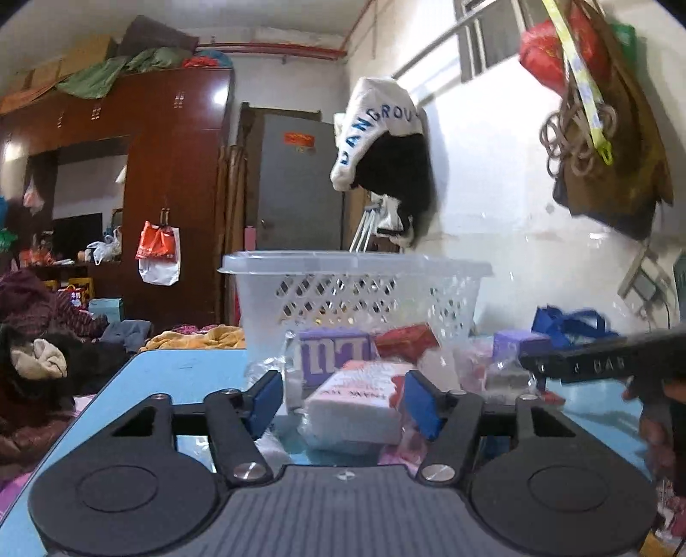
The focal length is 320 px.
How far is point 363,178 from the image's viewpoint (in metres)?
1.297

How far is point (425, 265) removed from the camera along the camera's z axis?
0.935 ft

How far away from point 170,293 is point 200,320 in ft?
1.021

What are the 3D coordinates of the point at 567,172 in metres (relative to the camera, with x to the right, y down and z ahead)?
(0.459, -0.272, 0.492)

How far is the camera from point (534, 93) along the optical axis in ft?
2.387

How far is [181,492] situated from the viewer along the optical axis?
0.049m

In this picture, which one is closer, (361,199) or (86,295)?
(86,295)

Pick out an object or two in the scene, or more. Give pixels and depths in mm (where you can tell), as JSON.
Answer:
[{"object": "white tissue pack", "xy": [356, 411], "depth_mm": 158}, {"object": "purple box", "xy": [335, 354], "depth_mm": 235}, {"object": "clear plastic basket", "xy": [356, 291]}, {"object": "red box", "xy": [407, 341], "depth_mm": 261}]

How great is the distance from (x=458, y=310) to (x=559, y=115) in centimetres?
57.3

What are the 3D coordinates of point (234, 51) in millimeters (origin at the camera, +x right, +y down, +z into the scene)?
(-1056, -2473, 2243)

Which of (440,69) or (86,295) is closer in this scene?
(440,69)

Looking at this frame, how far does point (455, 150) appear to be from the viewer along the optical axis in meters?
1.195

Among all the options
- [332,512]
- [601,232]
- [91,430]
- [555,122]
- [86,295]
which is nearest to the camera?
[332,512]

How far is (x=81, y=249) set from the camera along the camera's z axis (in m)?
2.056

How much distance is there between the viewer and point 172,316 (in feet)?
7.230

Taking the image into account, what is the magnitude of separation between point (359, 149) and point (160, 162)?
170.9 centimetres

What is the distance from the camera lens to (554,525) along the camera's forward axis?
1.49 inches

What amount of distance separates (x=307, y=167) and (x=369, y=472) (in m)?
2.856
